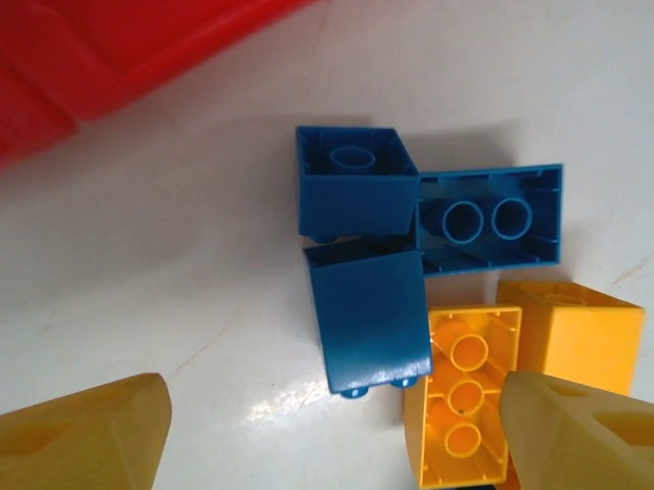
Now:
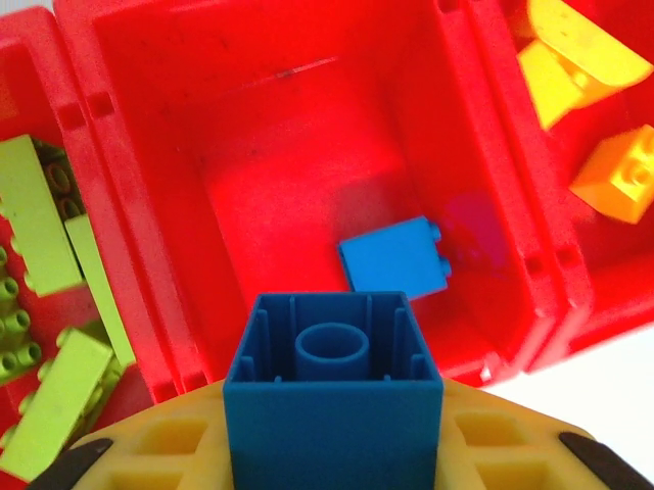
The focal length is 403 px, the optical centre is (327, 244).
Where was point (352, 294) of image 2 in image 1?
moved
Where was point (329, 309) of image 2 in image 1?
moved
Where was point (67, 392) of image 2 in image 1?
out of view
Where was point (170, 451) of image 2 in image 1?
on the gripper
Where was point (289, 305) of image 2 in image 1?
moved
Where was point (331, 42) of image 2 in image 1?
out of view
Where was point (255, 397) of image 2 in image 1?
on the gripper
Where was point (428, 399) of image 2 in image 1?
on the gripper
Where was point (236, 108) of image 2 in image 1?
out of view
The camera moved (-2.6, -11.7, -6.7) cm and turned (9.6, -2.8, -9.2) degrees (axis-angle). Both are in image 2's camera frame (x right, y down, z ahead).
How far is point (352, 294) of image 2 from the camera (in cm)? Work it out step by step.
Same point in image 1: it moved, so can't triangulate
Depth ~ 8.5 cm
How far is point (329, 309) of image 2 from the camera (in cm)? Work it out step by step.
Same point in image 1: it moved, so can't triangulate
Depth ~ 8.5 cm
